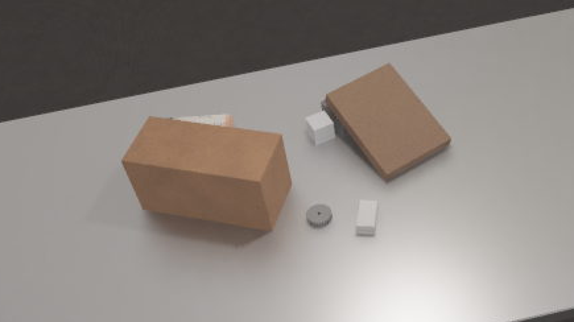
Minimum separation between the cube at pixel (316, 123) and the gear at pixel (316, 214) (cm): 15cm
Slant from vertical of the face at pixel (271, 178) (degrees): 0°
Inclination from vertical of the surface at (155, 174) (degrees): 0°
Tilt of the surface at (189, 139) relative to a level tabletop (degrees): 0°
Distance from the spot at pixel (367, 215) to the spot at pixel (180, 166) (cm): 30cm
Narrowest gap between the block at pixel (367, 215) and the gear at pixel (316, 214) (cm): 4cm
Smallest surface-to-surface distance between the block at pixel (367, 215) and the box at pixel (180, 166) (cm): 13cm
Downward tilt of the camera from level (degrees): 46°
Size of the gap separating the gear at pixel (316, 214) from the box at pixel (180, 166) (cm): 5cm
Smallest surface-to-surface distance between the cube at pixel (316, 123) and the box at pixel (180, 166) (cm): 10cm
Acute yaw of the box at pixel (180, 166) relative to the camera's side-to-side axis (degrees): 18°
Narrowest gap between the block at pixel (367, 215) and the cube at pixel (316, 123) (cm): 17cm
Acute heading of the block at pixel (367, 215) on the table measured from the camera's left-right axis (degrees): 80°
